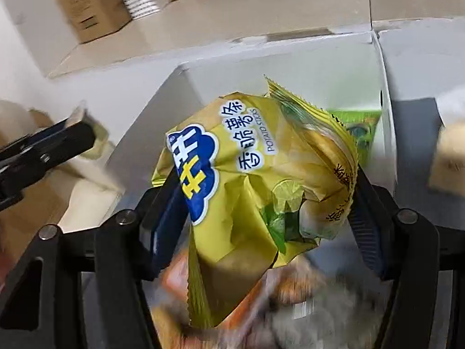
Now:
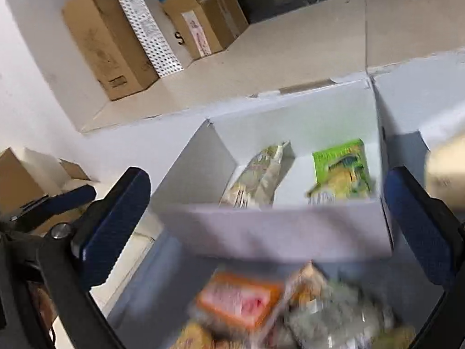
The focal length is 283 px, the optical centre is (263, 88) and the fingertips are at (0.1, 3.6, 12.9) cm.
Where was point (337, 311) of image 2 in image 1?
[330, 315]
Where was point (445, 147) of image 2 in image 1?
[461, 125]
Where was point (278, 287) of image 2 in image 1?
[259, 277]
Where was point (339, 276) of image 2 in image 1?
[338, 277]
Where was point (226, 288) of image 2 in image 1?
[196, 269]
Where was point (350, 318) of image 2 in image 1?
[345, 324]
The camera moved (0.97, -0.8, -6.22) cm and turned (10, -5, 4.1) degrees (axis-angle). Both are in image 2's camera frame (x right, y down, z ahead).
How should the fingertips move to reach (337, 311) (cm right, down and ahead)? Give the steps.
Same point in image 1: (330, 315)
Lens distortion: large, but it has little effect on this depth
Corrected for the turn = (330, 315) rotated by (-10, 5, -4.1) degrees = (394, 412)
Shift in y = 412 − 311 = 101 px
Pixels from centre = 412 − 88 = 324 px
Depth = (focal length × move down − pixels from centre × move ahead) / shift = (283 × (-0.8) − 324 × (-6.22)) / 101 = (-226.4 − (-2015.28)) / 101 = 1788.88 / 101 = 17.7 cm
Right of the camera ≈ 6.2 cm
Down from the camera ≈ 18.8 cm
Offset = (right, down, depth) − fingertips = (6.2, 18.8, 17.7) − (0.1, 3.6, 12.9) = (6.1, 15.2, 4.8) cm
Between the fingers? no
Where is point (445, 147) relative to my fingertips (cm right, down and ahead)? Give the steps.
Same point in image 1: (461, 125)
Lens distortion: too large to triangulate
Estimated depth ≈ 25.1 cm
Right of the camera ≈ 19.3 cm
Down from the camera ≈ 6.2 cm
Offset = (right, down, depth) − fingertips = (19.3, 6.2, 25.1) − (0.1, 3.6, 12.9) = (19.2, 2.6, 12.2) cm
Between the fingers? no
